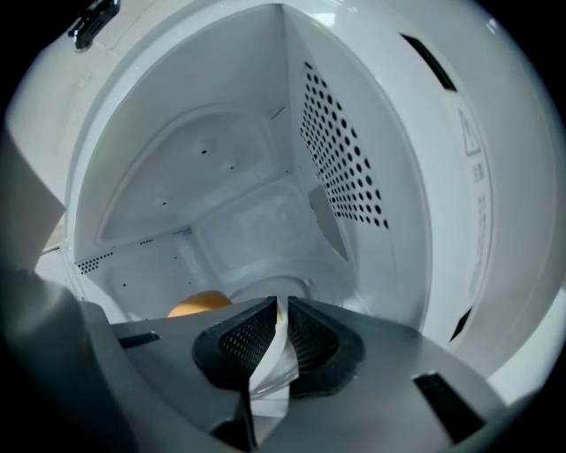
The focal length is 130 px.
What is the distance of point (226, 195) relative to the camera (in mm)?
243

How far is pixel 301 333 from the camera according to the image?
3.24 inches

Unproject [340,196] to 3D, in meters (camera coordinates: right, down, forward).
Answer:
(0.032, -0.019, 0.071)

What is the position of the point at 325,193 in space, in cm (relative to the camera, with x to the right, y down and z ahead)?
(3.2, -2.8, 9.8)

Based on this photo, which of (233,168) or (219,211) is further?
(219,211)

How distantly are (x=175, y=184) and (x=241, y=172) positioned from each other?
0.313 ft

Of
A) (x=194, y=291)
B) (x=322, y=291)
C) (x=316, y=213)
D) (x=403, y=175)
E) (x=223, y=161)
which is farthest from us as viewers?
(x=194, y=291)

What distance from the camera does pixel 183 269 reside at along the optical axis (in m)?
0.26

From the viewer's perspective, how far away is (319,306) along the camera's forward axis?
0.280 ft

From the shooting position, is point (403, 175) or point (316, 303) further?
point (316, 303)

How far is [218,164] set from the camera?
140mm

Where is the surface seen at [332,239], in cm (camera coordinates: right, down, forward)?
(5.3, 1.1, 14.2)

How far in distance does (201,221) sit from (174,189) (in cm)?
16.5

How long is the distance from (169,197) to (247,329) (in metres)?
0.19

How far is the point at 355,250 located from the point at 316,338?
0.197 feet

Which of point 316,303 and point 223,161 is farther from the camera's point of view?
point 223,161

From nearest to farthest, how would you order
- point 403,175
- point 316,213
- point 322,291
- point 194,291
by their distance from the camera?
1. point 403,175
2. point 322,291
3. point 316,213
4. point 194,291

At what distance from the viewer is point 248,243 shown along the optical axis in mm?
308

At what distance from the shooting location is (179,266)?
9.79 inches

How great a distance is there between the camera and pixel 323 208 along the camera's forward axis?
125mm

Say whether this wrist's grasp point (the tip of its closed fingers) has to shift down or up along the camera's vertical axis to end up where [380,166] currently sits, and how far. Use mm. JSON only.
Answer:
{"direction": "up", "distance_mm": 70}

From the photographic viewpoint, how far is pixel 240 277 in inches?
12.48

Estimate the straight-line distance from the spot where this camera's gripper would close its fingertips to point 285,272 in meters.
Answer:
0.15

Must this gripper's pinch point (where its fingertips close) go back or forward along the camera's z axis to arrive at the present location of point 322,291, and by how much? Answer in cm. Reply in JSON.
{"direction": "forward", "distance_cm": 5.6}

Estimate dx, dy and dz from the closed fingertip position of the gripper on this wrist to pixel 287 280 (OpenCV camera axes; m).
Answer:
(0.014, 0.037, 0.117)

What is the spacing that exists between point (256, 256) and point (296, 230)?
0.11 metres

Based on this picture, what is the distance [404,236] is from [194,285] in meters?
0.36
